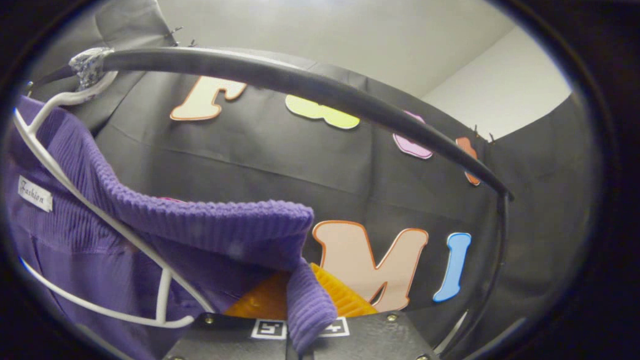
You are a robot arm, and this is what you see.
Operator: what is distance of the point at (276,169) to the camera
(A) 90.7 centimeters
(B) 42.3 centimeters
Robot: (B)
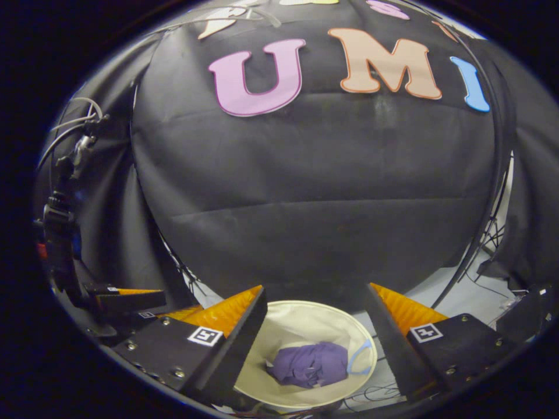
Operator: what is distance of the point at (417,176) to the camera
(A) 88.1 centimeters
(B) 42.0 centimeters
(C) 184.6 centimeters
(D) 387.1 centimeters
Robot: (B)
